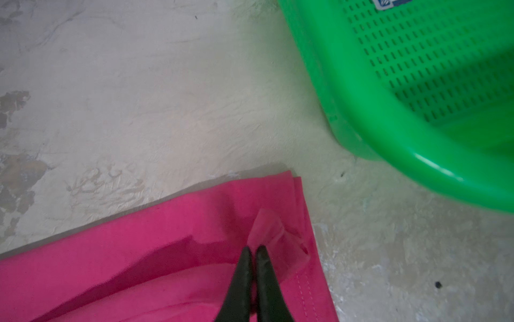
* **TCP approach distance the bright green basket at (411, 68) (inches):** 4.3
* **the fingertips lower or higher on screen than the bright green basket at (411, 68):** lower
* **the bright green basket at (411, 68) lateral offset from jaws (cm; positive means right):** 13.9
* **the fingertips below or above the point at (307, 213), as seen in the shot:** below
